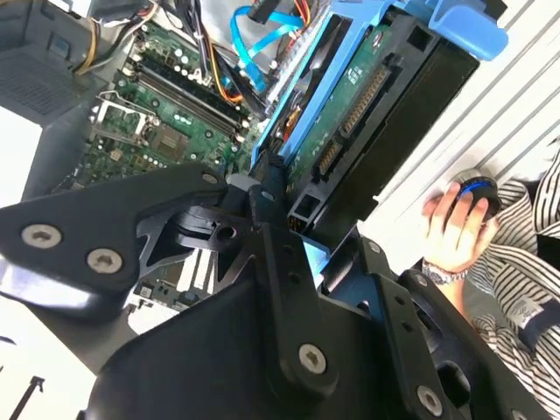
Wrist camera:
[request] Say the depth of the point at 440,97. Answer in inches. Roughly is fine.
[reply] Close to 4 inches.
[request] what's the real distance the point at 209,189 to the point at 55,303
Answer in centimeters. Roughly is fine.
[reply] Around 5 centimeters.
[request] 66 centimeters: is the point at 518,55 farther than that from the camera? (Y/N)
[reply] N
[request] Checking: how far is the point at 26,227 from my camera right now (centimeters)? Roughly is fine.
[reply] Its depth is about 7 centimeters.
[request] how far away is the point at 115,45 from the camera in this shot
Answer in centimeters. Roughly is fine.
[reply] The point at 115,45 sits about 39 centimeters away.
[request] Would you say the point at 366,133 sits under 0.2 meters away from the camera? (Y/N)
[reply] Y
